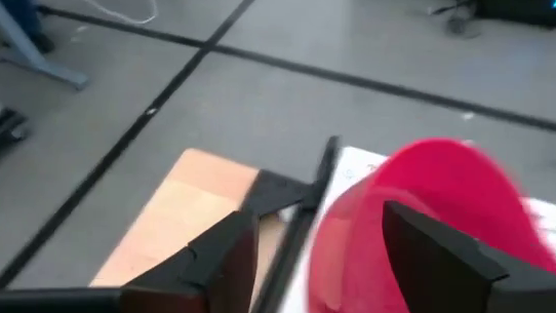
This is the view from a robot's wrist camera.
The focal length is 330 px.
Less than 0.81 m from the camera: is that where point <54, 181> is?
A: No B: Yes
A
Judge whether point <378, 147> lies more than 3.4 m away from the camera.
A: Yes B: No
B
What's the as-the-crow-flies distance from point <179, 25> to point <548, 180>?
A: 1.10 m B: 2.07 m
B
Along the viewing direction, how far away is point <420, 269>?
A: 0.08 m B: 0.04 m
A
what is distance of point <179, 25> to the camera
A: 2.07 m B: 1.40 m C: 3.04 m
A
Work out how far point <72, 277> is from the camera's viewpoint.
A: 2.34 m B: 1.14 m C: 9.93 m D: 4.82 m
B
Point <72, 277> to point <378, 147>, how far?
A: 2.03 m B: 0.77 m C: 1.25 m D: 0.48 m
C
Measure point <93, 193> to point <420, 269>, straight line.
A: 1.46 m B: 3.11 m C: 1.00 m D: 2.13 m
A
